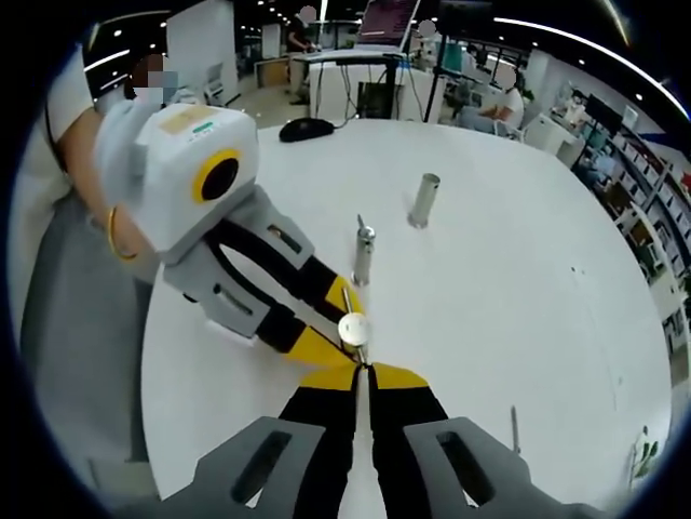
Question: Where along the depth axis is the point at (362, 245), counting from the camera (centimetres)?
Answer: It's roughly 16.8 centimetres from the lens.

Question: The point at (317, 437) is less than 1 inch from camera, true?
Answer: Nope.

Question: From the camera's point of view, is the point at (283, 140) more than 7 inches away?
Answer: Yep.

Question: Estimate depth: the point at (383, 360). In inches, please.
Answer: Its depth is about 6.8 inches.

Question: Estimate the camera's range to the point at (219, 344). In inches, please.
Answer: Looks like 6.6 inches.

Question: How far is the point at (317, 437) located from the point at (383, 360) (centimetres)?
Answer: Estimated: 13.2 centimetres.

